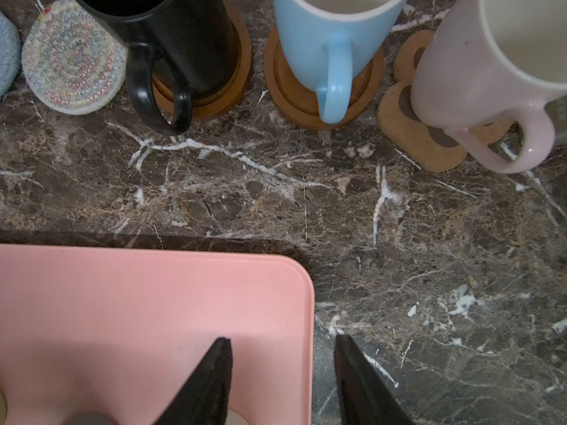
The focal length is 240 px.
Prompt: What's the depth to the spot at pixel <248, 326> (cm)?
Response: It's roughly 23.1cm from the lens.

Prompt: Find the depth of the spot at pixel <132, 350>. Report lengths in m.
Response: About 0.236m from the camera.

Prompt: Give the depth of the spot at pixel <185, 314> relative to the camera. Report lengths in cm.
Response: It's about 23.3cm away.

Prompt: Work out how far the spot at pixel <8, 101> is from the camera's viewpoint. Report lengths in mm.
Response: Roughly 243mm from the viewpoint.

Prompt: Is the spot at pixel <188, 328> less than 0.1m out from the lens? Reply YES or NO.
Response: NO

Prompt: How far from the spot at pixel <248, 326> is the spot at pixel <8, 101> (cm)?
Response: I get 31.9cm.

